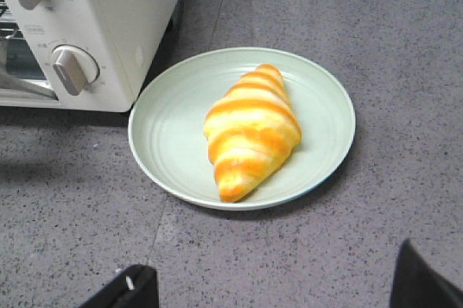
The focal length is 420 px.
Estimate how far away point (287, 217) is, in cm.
33.8
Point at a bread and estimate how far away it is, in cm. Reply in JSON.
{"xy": [252, 130], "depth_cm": 33.5}
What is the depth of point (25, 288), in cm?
30.7
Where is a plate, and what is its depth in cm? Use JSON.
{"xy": [168, 142], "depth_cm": 38.4}
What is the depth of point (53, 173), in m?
0.37
